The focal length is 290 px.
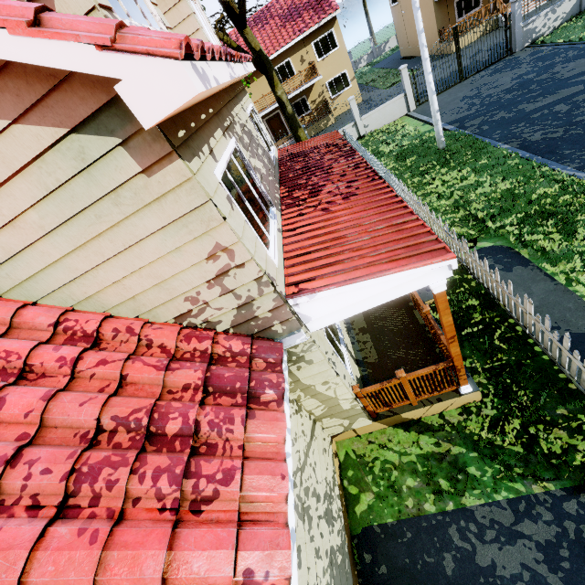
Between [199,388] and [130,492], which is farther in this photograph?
[199,388]

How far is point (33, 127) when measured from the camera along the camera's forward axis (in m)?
2.36

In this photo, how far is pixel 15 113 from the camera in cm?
229

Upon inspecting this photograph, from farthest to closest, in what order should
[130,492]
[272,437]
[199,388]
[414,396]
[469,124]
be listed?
[469,124], [414,396], [199,388], [272,437], [130,492]

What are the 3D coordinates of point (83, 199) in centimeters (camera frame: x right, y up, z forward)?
(-195, 87, 273)

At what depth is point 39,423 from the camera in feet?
8.18

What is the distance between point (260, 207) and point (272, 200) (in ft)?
2.99

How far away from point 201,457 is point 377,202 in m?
4.45

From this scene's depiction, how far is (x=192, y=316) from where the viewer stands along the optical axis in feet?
12.2

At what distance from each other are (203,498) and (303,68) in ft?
102

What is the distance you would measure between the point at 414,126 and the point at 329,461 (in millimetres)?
18195

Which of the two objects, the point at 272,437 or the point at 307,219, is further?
the point at 307,219

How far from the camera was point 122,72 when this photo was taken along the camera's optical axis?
196 centimetres

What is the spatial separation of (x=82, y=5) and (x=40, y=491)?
3.71m

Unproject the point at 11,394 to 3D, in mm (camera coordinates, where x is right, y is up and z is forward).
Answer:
(-2455, -890, 2555)

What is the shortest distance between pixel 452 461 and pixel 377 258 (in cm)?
384

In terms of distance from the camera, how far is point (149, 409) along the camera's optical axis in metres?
2.75

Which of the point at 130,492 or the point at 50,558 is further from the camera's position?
the point at 130,492

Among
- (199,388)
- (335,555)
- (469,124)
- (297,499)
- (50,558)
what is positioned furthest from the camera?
(469,124)

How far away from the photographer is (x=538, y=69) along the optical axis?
1423 cm

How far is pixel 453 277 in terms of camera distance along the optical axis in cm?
762

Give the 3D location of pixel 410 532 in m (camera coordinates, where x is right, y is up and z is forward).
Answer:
(1.84, -3.73, 4.55)

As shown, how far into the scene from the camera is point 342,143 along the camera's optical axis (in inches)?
328
